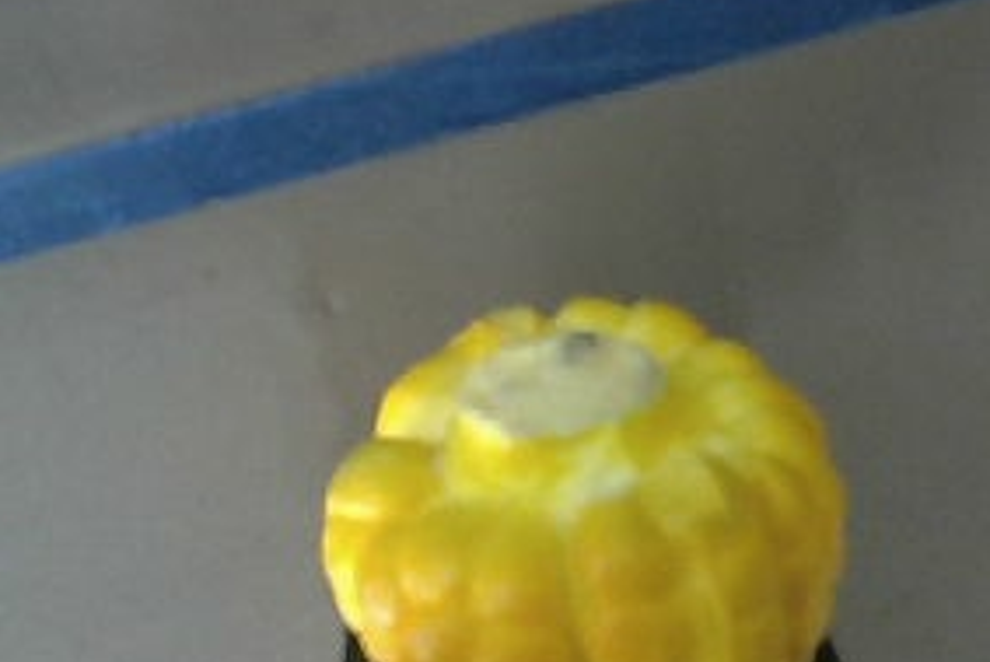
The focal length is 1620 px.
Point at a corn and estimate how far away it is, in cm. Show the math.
Location: (578, 541)
Endpoints: (351, 630), (823, 630)
Apparent size = 823 - 351 = 472 px
Real size ≈ 3.9 cm
Depth = focal length · real size / apparent size = 1620 · 3.9 / 472 = 13.4 cm
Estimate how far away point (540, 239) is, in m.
0.171
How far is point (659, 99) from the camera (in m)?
0.167
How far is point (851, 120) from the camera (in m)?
0.172
